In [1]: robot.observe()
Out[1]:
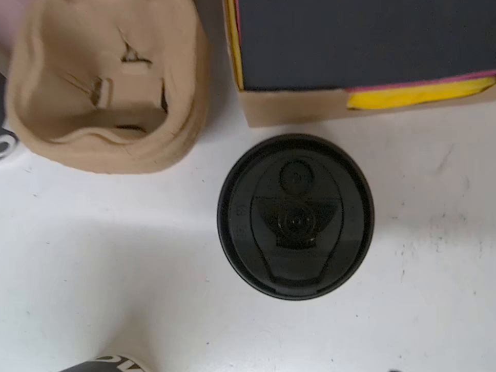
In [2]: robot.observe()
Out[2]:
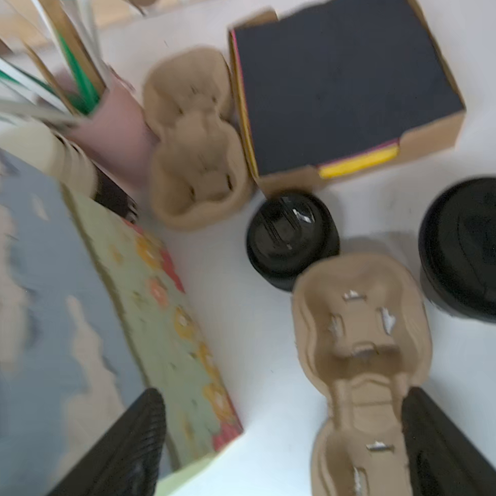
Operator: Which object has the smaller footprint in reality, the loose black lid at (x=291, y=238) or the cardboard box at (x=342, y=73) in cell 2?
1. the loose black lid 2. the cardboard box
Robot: 1
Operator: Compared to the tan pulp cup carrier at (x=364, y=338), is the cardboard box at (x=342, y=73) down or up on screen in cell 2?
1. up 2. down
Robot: 1
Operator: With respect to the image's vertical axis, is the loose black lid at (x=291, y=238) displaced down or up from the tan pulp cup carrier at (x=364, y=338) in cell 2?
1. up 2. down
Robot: 1
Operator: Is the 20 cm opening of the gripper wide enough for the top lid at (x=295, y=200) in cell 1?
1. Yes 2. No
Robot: 1
